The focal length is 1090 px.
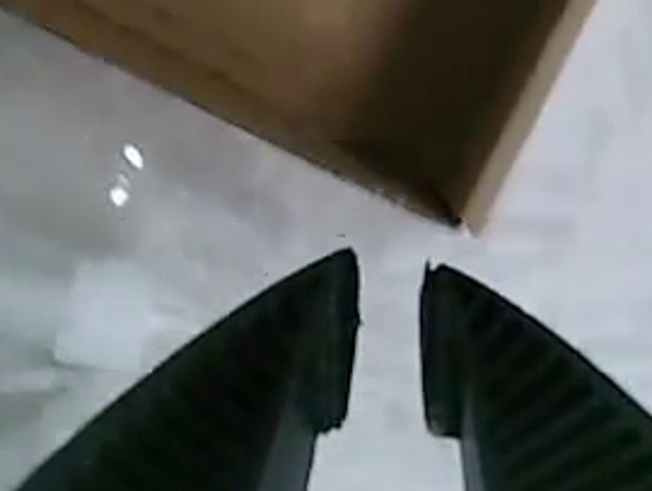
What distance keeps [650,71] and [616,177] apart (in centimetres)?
2.4

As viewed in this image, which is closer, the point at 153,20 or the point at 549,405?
the point at 549,405

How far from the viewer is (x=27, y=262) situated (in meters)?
0.238

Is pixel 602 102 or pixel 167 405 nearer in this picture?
pixel 167 405

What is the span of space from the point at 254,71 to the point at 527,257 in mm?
70

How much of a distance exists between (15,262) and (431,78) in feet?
0.313

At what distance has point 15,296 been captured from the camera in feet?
0.785

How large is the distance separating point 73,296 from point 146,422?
0.133 m

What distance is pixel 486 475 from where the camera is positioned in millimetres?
104

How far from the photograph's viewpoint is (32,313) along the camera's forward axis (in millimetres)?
240

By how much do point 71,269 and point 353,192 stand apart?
0.202ft

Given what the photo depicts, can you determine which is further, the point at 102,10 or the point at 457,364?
the point at 102,10

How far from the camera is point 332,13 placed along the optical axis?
0.733 feet

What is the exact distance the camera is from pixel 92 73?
9.08 inches

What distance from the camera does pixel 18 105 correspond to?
232 mm

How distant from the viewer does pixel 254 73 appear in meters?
0.226

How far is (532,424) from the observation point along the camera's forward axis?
110 millimetres

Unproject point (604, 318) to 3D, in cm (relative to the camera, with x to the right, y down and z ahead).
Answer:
(6.0, 1.6, 23.3)

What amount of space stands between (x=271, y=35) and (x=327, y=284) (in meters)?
0.100

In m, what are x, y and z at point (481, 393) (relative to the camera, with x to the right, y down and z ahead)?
(0.017, 0.016, 0.117)

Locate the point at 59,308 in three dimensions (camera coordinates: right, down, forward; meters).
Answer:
(-0.056, 0.013, 0.239)
